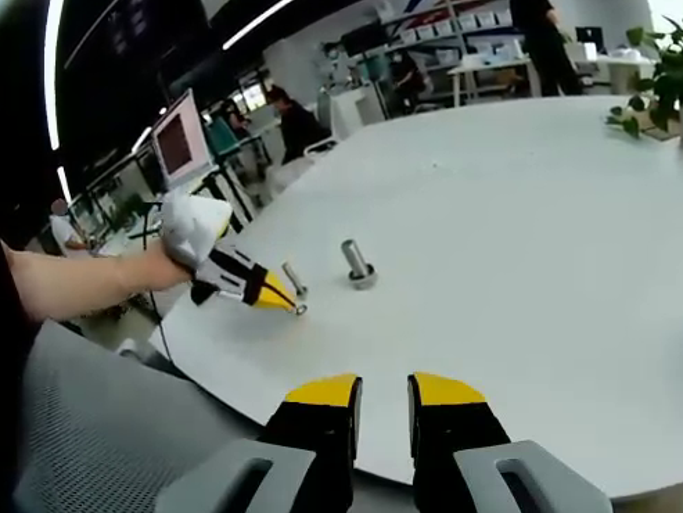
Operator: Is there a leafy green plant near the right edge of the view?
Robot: Yes, there is a leafy green plant at the upper right.
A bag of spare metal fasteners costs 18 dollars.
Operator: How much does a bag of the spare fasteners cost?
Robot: A bag of spare fasteners costs 18 dollars.
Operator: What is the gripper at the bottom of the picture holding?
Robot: Nothing, its jaws are empty.
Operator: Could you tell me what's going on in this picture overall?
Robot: A wide white table stands in a busy workspace, with a couple of metal bolt-like parts standing on it. A person's arm reaches in from the left with a yellow-tipped gripping tool, and another pair of yellow-tipped jaws shows at the bottom. People, desks and shelves fill the background.
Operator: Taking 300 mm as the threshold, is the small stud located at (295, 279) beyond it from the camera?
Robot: yes
